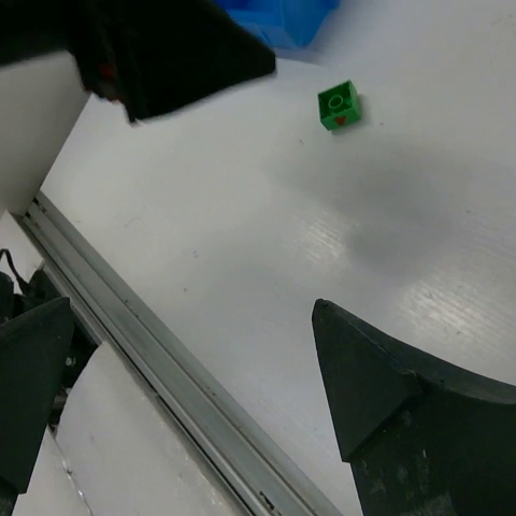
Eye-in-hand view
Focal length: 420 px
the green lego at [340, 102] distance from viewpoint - 38.4 cm
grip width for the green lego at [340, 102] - 3.5 cm
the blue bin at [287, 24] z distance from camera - 40.2 cm
